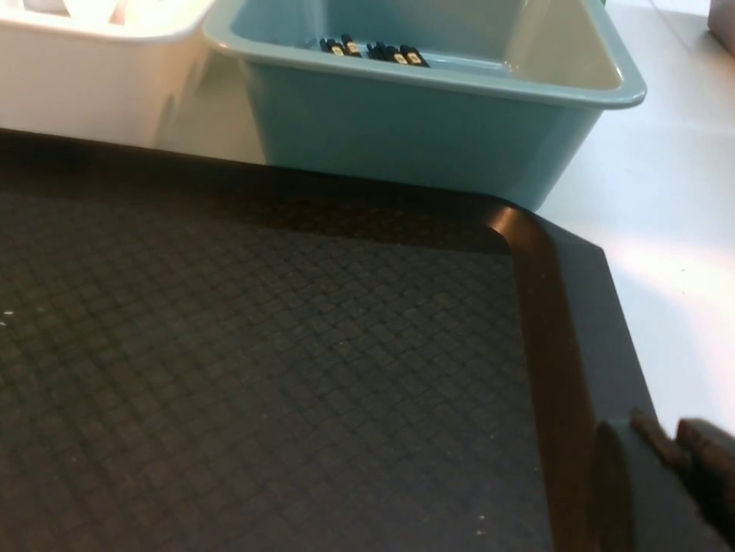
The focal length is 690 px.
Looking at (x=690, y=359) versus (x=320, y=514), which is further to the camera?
(x=690, y=359)

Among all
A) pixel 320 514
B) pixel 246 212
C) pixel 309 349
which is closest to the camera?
pixel 320 514

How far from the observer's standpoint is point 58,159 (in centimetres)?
40.7

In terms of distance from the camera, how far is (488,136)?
378 mm

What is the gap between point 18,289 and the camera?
0.328m

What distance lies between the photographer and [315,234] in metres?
0.381

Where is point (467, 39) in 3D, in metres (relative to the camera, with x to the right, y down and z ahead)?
(0.087, -0.205, 0.605)

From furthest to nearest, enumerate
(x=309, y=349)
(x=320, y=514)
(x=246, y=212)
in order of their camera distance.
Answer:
(x=246, y=212) > (x=309, y=349) > (x=320, y=514)

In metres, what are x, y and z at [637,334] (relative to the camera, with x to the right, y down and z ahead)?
(0.138, 0.030, 0.348)

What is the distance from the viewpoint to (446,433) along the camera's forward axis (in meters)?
0.283

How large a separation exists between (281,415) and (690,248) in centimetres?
27.5

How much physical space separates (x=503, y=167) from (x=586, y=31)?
0.130 metres

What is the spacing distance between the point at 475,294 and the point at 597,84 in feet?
0.497

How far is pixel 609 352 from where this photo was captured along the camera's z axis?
29.7 centimetres

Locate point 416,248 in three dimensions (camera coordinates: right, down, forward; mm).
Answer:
(27, -15, 381)

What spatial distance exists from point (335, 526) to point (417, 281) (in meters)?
0.146

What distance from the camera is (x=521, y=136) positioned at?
375 millimetres

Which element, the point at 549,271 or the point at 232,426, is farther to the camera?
the point at 549,271

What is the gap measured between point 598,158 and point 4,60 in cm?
37.5

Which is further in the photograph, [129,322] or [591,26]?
[591,26]

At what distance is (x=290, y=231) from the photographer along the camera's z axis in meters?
0.382

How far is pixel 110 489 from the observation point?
251 mm
